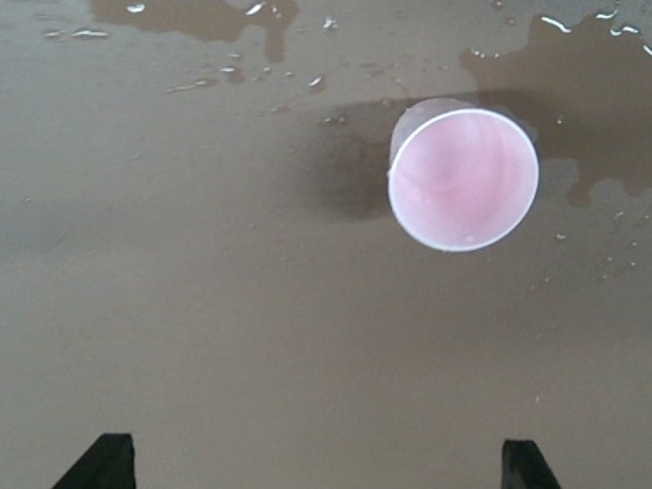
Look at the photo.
Prompt: Dragging the cup to the right in the image: away from the centre or toward the centre?
Response: away from the centre

Prompt: Should a stitched panorama frame go on the left or right edge to reveal more space on the cup's side of the gripper?
Response: right

